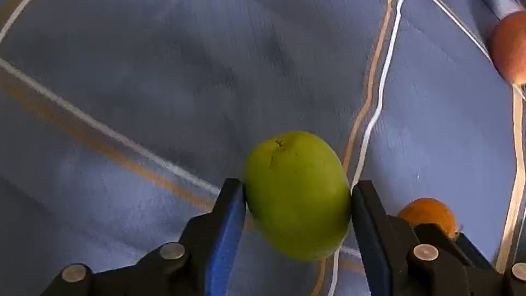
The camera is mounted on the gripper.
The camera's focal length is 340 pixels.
1. Is it false or true that the green fruit seen at (295, 179) lies on the side of the small orange seen at (420, 211) opposite the right?
a. false
b. true
b
2. If the image is given a quarter turn counterclockwise, would the green fruit seen at (295, 179) end up below or above the small orange seen at (420, 211)?
a. above
b. below
b
